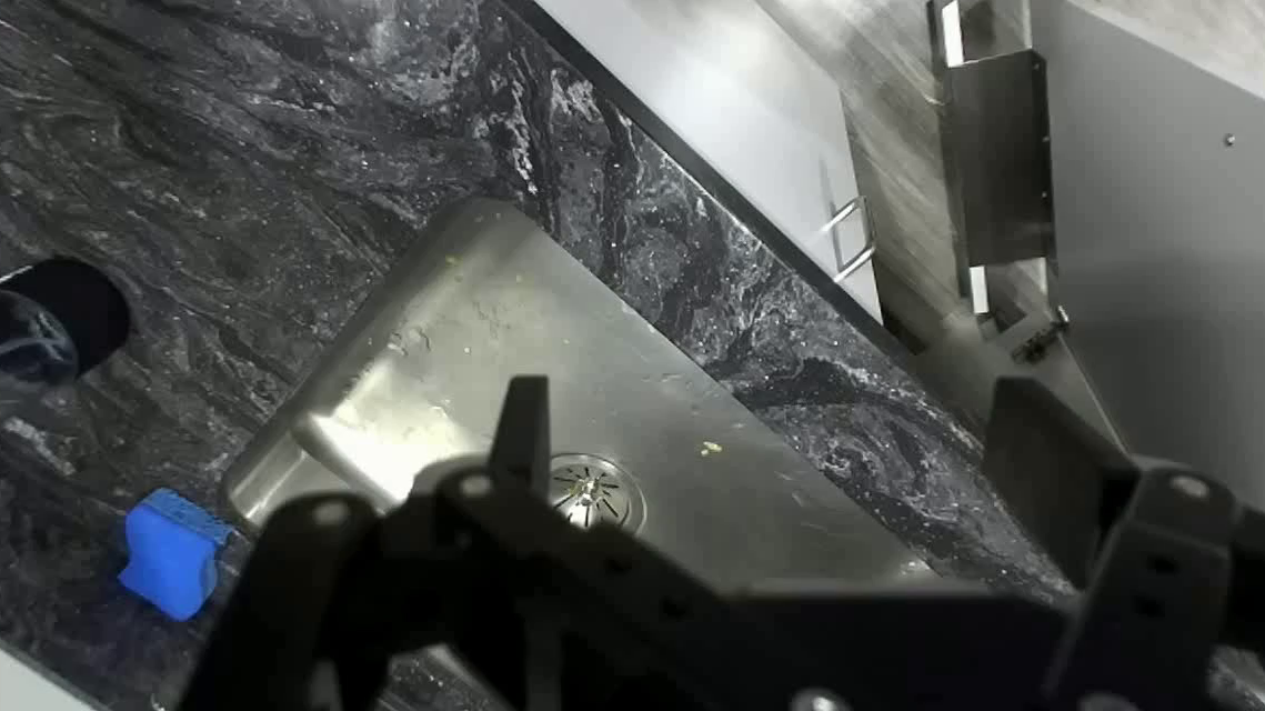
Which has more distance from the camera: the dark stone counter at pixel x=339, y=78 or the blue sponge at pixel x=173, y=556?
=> the blue sponge
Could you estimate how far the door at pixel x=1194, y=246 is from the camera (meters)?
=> 0.653 meters
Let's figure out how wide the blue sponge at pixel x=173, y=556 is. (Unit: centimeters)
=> 8.6 centimeters
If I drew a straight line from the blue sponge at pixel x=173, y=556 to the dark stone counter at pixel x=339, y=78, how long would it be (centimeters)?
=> 42.8 centimeters
